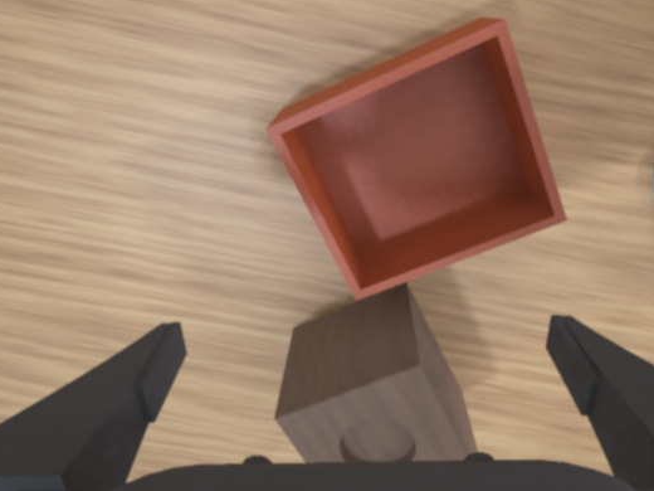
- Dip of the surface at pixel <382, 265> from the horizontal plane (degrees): 90
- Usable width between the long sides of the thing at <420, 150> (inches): 2.7
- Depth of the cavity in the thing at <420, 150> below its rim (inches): 1.2
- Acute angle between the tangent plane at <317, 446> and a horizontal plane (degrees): 0
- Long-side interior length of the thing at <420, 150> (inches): 3.1
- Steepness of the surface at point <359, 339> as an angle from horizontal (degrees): 90
